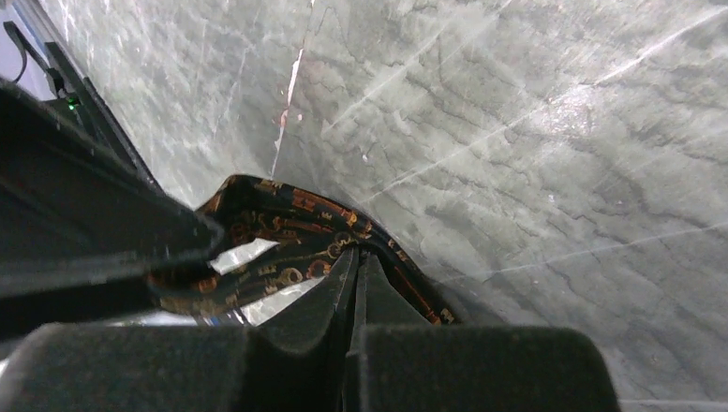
From where the camera sits, does the point at (327, 80) lie nearer than the point at (666, 208)? True or false?
False.
What's the as-the-crow-flies distance from the point at (282, 32) to the point at (312, 141)? [inches]
1.6 inches.
I want to know how far the point at (411, 104) is from the camera. [inches]
4.6 inches.
What depth does the camera see the point at (312, 141) at? [inches]
6.2 inches.
The point at (282, 32) vs the point at (490, 238): how much deeper into the scene is the first? [inches]
1.4 inches.
